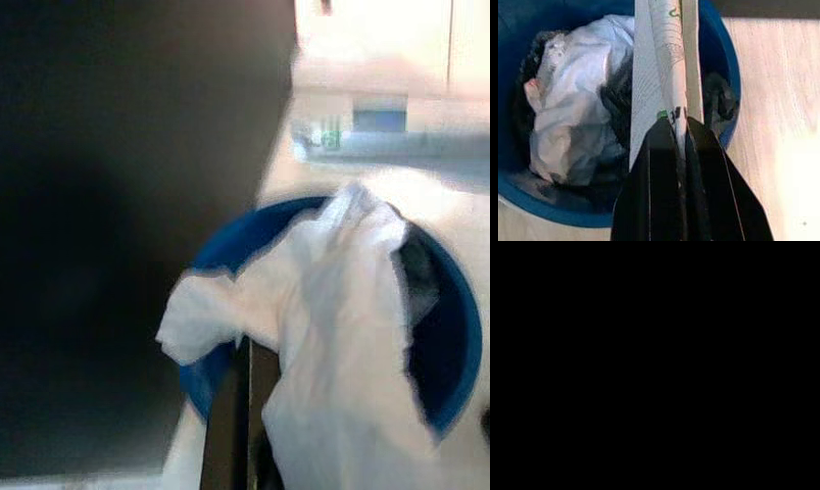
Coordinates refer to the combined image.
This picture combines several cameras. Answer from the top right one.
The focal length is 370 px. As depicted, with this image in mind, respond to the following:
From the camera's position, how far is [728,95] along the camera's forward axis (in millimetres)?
363

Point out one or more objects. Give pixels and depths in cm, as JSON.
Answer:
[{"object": "folded white printed wrapper", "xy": [665, 12], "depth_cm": 12.5}]

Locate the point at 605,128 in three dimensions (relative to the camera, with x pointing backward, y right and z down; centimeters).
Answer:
(-49.5, -7.2, 1.0)

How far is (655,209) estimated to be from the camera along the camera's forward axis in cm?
7.2

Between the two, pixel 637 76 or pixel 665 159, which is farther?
pixel 637 76

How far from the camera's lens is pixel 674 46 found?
11.8 centimetres

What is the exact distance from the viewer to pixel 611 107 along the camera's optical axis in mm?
486

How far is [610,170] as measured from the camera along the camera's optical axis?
503 mm

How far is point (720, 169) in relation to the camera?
8.4 cm

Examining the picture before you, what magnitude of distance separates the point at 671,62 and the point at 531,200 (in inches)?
10.57

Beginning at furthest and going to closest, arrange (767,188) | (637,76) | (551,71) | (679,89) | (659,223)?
(767,188) > (551,71) > (637,76) > (679,89) > (659,223)

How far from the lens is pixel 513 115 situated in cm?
48.5

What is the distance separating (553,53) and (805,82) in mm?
505

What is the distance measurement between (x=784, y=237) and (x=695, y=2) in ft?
2.07

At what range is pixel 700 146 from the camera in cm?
9.1

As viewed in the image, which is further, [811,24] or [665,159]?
[811,24]

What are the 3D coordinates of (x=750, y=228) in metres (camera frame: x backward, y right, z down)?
(-0.074, 0.017, 0.020)

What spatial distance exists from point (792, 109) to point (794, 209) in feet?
0.60
